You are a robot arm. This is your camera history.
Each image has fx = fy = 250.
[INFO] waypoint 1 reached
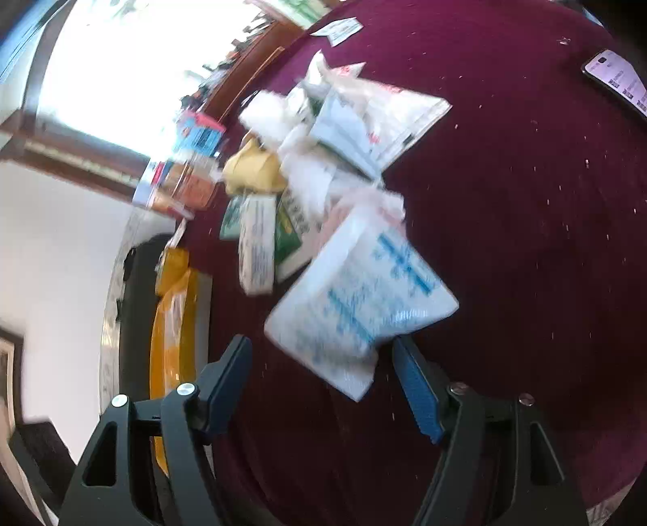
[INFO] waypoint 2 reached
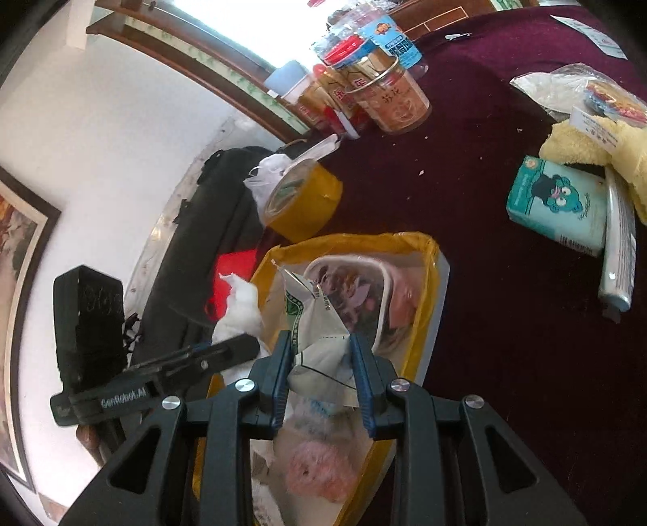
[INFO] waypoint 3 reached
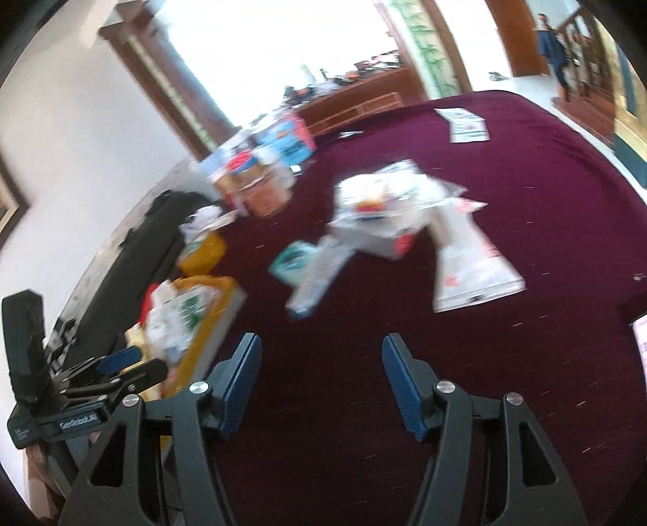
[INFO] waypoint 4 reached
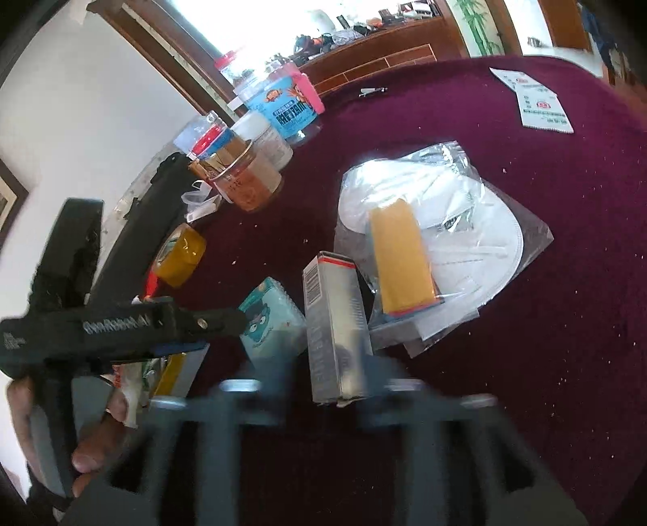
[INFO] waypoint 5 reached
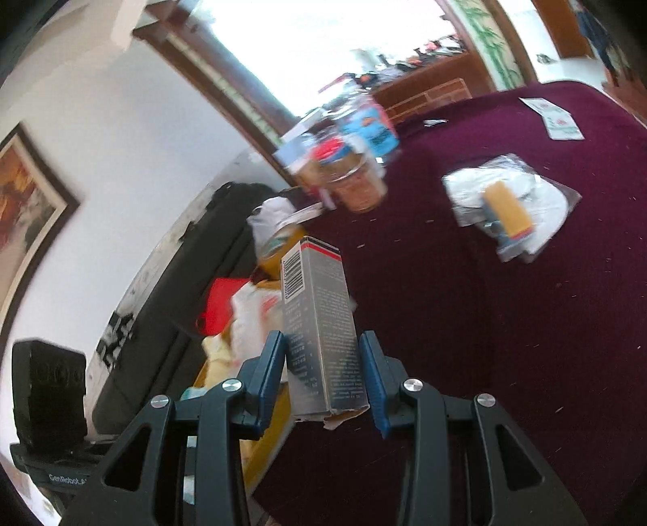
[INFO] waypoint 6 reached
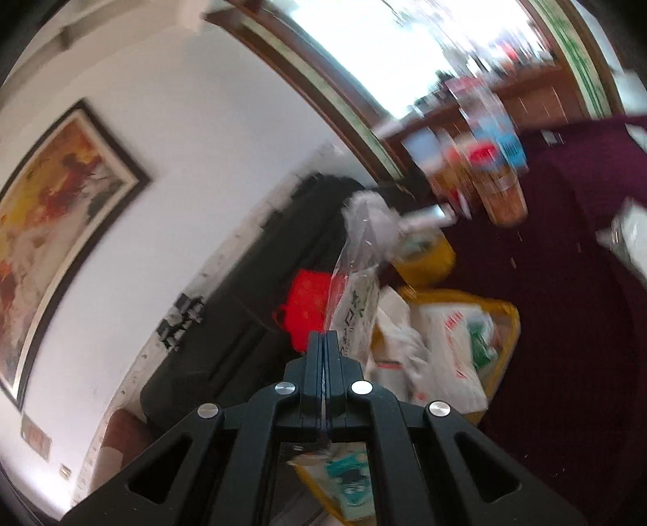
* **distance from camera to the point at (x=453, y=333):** 207 mm
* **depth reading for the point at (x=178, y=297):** 1165 mm
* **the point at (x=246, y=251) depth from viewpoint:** 1380 mm
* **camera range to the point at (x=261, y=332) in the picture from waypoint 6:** 1141 mm
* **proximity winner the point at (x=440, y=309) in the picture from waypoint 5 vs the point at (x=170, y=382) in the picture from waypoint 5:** the point at (x=440, y=309) in the picture from waypoint 5
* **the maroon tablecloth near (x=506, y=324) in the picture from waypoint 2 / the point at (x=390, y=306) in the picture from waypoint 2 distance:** 74 mm
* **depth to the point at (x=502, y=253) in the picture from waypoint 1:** 94 mm
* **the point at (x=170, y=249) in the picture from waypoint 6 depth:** 1186 mm
